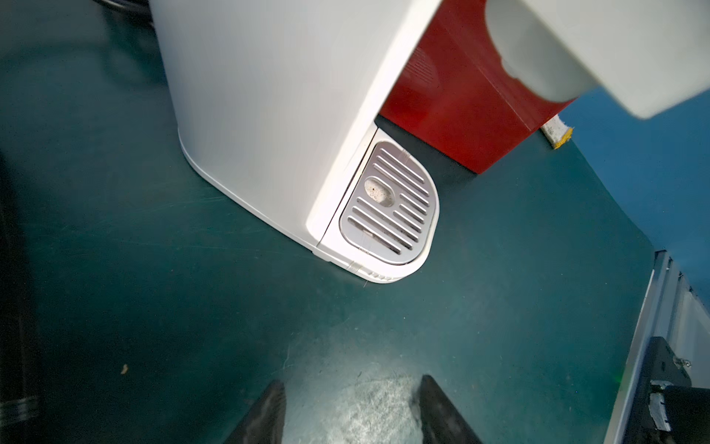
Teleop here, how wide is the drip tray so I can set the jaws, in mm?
approx. 67 millimeters
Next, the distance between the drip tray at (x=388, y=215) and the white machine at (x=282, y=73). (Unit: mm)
approx. 118 millimeters
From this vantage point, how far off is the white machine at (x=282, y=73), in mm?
approx. 85 millimeters
